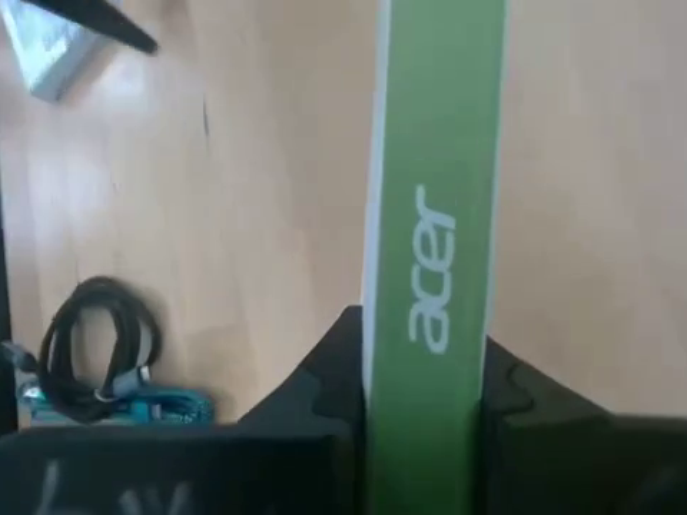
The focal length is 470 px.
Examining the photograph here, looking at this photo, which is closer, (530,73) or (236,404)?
(530,73)

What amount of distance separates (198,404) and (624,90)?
25.0 cm

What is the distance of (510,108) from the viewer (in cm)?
20.3

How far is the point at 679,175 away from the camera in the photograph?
0.173 meters

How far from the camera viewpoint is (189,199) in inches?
11.14

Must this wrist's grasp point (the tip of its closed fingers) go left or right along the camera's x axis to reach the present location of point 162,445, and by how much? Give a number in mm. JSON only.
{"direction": "left", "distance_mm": 23}

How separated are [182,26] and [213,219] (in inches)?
5.42

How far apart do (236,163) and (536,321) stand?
18.0 centimetres

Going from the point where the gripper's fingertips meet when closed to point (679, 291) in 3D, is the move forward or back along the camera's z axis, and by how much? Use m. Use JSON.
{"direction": "forward", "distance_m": 0.060}

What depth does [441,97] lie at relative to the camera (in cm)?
6.2

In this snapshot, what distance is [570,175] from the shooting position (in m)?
0.190

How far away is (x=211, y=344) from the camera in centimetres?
26.3

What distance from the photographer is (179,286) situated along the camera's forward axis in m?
0.279

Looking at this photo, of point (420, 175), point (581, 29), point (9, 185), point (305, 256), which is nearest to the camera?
point (420, 175)

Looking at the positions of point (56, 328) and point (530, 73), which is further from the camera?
point (56, 328)

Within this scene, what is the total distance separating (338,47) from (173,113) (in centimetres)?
12.0

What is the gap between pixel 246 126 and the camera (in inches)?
10.58

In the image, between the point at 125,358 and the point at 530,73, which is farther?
the point at 125,358

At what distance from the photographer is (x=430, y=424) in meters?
0.061

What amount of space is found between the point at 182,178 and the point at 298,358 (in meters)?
0.137

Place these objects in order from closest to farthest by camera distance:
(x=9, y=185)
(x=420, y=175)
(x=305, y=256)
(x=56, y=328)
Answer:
1. (x=420, y=175)
2. (x=305, y=256)
3. (x=56, y=328)
4. (x=9, y=185)

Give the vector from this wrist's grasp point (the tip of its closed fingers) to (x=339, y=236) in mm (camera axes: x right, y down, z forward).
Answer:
(-12, -29, 125)

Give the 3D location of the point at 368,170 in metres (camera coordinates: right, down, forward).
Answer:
(0.012, -0.043, 0.231)

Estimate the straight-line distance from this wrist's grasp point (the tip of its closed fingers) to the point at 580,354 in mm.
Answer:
111

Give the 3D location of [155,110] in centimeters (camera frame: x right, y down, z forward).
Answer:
(-12.5, -9.7, 30.6)

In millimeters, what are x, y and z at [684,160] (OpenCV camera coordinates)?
(127, -36, 173)

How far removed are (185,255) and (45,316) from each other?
14.3 cm
